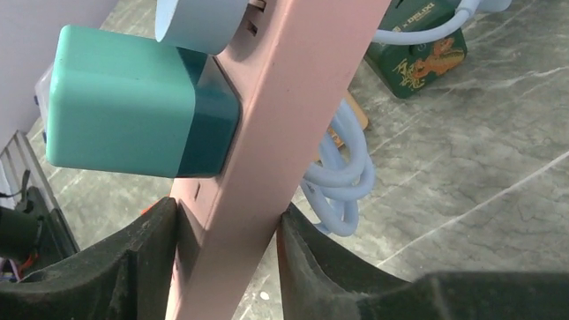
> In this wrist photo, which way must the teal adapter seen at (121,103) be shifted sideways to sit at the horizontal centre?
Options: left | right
right
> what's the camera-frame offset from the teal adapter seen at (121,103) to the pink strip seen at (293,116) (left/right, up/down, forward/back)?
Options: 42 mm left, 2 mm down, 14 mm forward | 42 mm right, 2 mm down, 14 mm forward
42 mm right, 2 mm down, 14 mm forward
